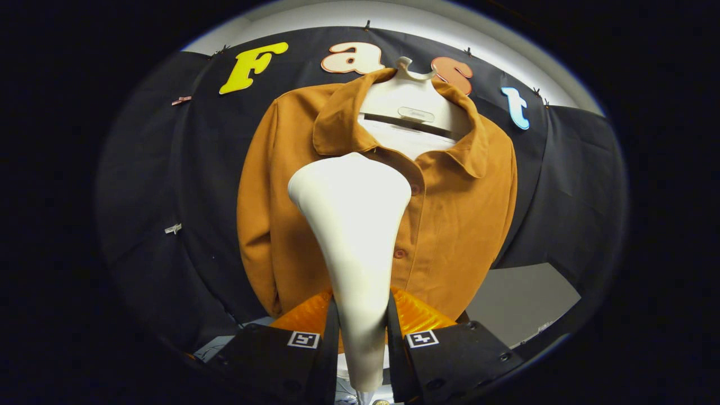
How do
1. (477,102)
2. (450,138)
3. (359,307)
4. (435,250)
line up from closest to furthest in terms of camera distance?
(359,307) < (450,138) < (435,250) < (477,102)

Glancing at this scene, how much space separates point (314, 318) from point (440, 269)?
0.740ft

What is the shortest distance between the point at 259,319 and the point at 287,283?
1.337 meters

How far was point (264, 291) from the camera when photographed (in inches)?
10.24

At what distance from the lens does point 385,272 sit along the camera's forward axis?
0.114 m

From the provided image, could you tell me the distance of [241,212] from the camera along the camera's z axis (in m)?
0.203

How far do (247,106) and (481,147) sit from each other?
0.746m

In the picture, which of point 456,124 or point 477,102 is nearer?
point 456,124

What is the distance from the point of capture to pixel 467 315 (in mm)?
271

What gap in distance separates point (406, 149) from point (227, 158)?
68.4 centimetres

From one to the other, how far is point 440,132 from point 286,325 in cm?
28.5

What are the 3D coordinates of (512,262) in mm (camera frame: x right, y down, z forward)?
(925, 371, 820)

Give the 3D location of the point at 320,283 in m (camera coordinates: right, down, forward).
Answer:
(-0.062, 0.121, 0.241)

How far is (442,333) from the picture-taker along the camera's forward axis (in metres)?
0.062

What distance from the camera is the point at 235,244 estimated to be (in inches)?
26.89

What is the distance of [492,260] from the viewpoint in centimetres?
24.8

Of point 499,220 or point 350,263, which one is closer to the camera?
point 350,263

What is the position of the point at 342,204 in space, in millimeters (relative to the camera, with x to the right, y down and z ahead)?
(-13, -4, 113)

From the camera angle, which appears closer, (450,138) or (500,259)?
(450,138)

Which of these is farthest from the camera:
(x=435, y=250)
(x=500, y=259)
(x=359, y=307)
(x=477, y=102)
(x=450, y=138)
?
(x=500, y=259)

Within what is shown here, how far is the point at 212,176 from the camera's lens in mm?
555

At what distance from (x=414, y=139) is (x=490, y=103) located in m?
0.750

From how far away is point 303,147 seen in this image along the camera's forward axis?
0.204 m
